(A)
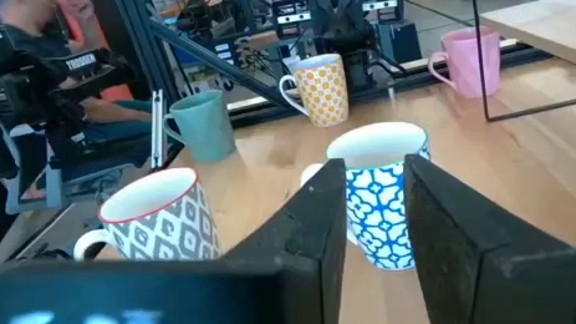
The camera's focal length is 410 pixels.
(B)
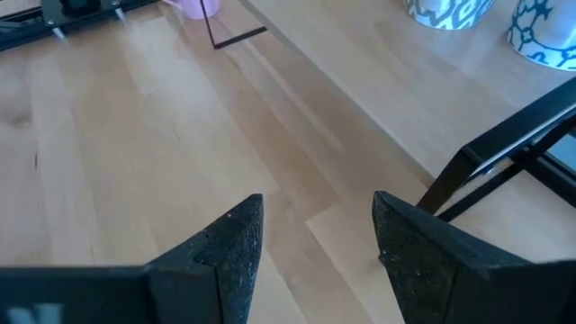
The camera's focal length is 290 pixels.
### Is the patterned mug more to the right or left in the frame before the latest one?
left

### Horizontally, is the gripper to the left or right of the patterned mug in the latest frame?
left

